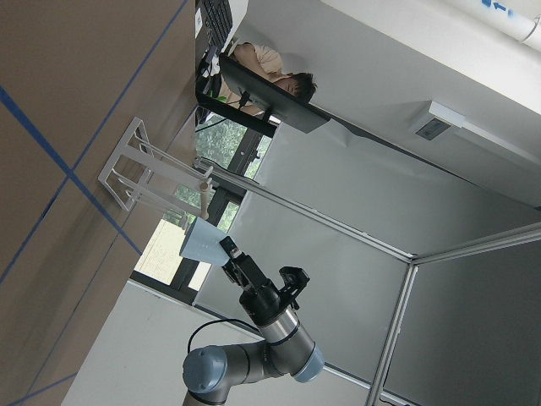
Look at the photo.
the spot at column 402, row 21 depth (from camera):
219.6 cm
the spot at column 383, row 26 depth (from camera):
217.5 cm
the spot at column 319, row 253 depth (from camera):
276.6 cm
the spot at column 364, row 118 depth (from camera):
295.7 cm
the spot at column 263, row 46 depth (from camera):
265.7 cm
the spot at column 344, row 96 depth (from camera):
282.1 cm
